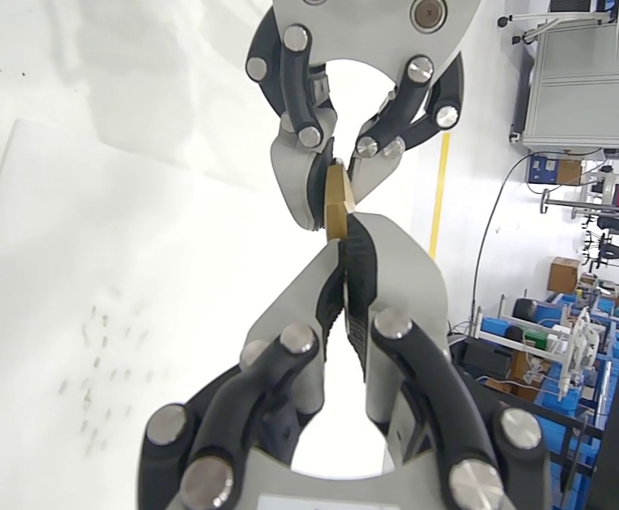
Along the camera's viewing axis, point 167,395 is 30.0 centimeters out.
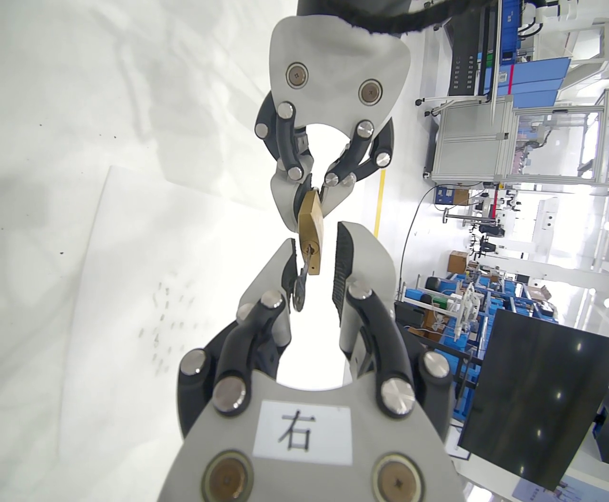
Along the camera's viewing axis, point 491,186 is 278.0 centimeters out.
